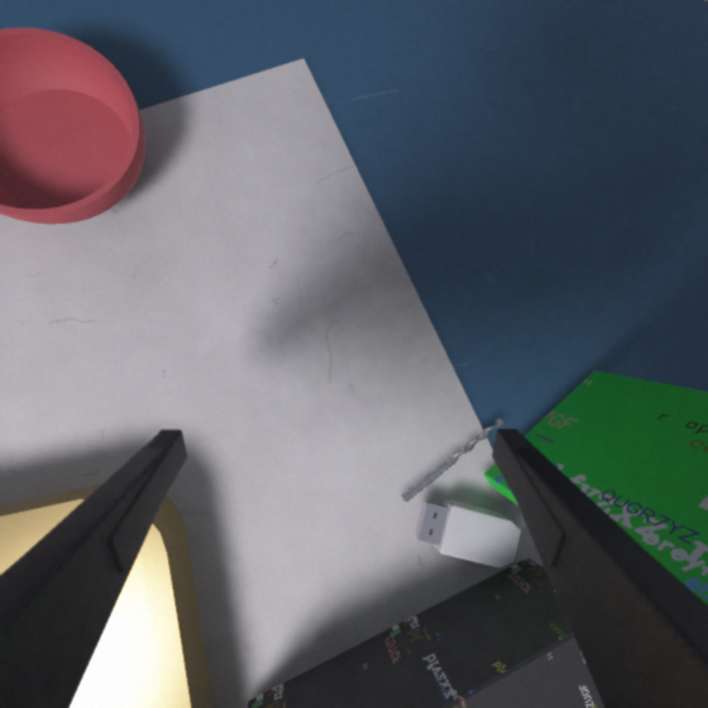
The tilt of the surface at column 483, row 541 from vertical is 90 degrees.
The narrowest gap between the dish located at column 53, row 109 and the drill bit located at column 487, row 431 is 15 cm.
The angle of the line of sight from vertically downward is 10 degrees.
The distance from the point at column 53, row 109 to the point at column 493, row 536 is 23 cm.
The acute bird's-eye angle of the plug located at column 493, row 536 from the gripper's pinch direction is 16 degrees.
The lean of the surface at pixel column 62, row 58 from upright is 15 degrees.
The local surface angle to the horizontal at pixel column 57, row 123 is 0 degrees.
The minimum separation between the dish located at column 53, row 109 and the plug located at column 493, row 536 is 15 cm.
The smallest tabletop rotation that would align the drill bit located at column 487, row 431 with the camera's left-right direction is 35 degrees.
